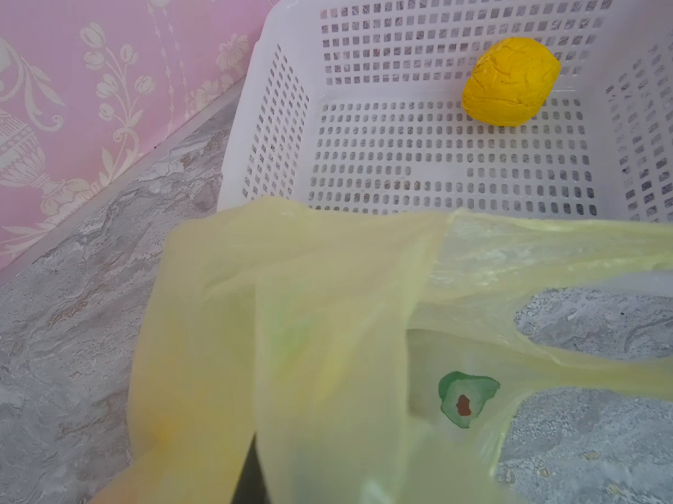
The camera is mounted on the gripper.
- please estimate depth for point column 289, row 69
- 37.5 cm
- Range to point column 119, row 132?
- 41.4 cm
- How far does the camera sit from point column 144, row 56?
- 37.6 cm
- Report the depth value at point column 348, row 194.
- 38.6 cm
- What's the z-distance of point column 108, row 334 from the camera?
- 36.1 cm
